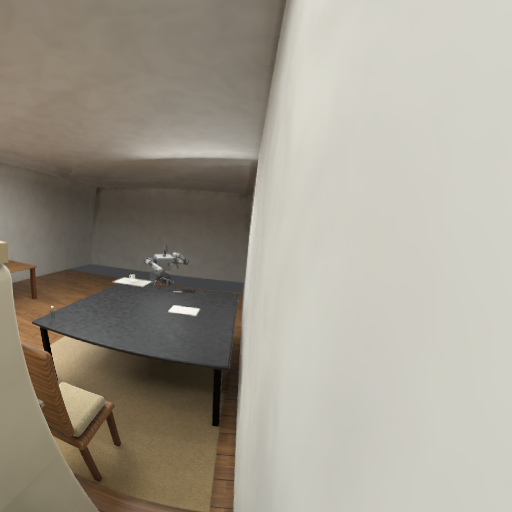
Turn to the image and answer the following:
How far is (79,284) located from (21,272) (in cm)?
191.3

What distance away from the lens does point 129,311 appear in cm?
246.0

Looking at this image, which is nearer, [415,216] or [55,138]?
[415,216]

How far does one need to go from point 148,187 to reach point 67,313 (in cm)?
690.4

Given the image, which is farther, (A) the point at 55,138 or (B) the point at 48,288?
(B) the point at 48,288

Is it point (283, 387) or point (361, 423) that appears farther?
point (283, 387)

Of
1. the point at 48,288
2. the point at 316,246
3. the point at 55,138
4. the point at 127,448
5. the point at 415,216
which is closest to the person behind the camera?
the point at 415,216

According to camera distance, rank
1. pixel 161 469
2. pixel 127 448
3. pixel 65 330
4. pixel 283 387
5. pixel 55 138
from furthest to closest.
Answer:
pixel 55 138
pixel 65 330
pixel 127 448
pixel 161 469
pixel 283 387

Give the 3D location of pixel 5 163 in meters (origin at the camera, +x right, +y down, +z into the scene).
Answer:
(-6.103, -2.254, 3.331)

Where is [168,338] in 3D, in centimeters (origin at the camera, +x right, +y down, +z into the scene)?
(-78.5, 74.0, 200.2)

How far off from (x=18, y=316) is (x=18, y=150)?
317.0cm

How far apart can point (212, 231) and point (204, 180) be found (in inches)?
90.69

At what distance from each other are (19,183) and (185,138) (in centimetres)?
519.8

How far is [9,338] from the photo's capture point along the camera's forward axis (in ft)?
1.400

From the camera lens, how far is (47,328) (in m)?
1.600

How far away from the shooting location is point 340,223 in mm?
157

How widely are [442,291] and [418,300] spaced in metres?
0.013

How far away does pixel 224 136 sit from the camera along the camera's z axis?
10.084 feet

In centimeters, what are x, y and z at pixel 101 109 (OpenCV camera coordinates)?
(-179.6, -170.3, 206.7)

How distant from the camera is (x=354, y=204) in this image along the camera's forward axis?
13.6cm

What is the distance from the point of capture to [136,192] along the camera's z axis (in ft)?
26.269

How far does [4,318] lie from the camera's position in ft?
1.365

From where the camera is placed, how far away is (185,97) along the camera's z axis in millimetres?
2005
